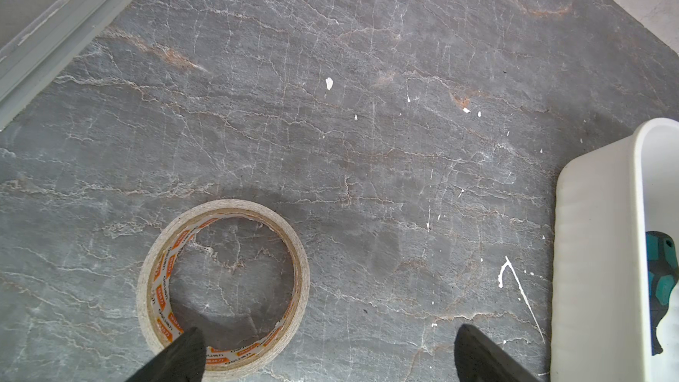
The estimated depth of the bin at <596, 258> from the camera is 18.8 cm.
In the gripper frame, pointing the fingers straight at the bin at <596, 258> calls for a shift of 19.5 cm to the right and 3.1 cm down.
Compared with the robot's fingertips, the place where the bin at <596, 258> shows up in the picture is higher.
